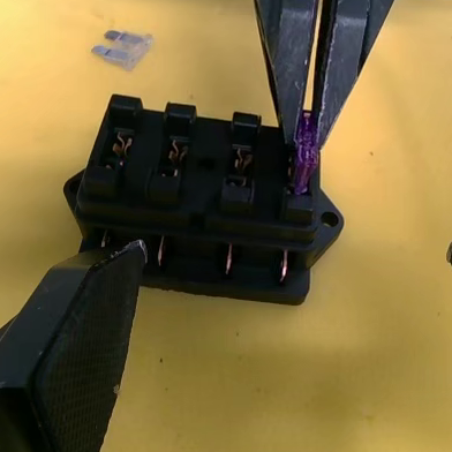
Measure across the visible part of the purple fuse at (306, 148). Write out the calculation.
Actual size ≈ 2.1 cm
Edge pixels: (304, 193), (308, 111)
Size in pixels = sqrt((308 - 304)^2 + (193 - 111)^2) = 82 px
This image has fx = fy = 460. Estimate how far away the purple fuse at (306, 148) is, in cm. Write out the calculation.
Depth = focal length * actual size / size in pixels = 460 * 2.1 / 82 = 11.8 cm
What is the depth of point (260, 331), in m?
0.129
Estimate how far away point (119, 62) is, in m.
0.175
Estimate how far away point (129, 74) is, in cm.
17.2
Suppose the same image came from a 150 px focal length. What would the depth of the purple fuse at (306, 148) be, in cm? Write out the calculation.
Depth = focal length * actual size / size in pixels = 150 * 2.1 / 82 = 3.8 cm
